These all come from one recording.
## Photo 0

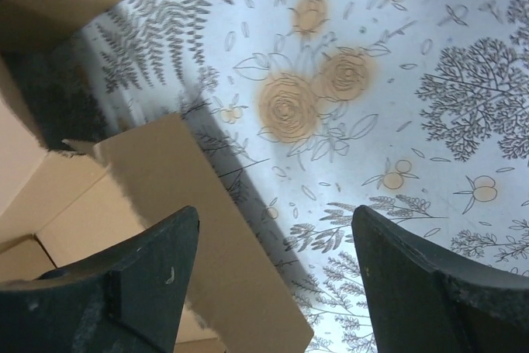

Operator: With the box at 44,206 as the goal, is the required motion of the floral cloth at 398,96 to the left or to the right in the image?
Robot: Left
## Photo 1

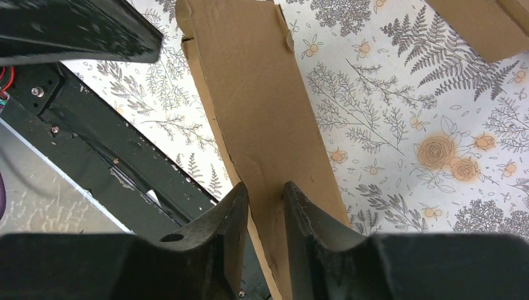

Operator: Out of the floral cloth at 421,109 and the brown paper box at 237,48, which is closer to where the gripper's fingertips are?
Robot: The brown paper box
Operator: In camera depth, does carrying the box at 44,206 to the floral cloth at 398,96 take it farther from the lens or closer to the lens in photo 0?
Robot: Closer
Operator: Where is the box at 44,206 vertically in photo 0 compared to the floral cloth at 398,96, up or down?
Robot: Down
